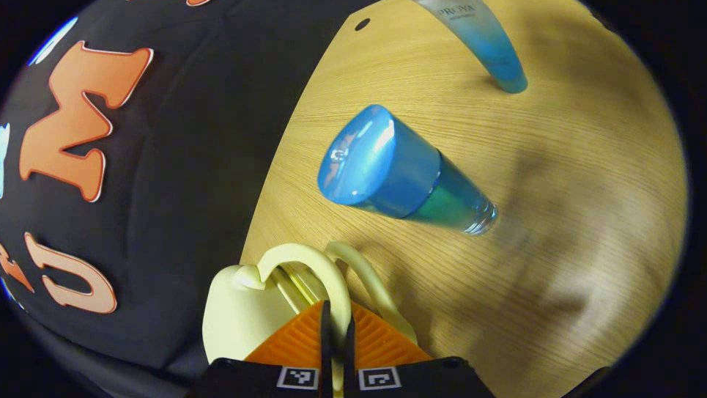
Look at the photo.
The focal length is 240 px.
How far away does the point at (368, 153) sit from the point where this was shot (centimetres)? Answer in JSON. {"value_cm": 8.2}
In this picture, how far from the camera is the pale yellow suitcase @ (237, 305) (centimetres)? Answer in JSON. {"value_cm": 17.8}
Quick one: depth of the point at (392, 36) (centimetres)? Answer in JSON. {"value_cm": 36.5}
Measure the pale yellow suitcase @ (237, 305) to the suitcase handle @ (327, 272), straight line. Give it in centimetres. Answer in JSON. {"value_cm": 11.4}
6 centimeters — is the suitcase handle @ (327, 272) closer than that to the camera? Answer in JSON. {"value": false}
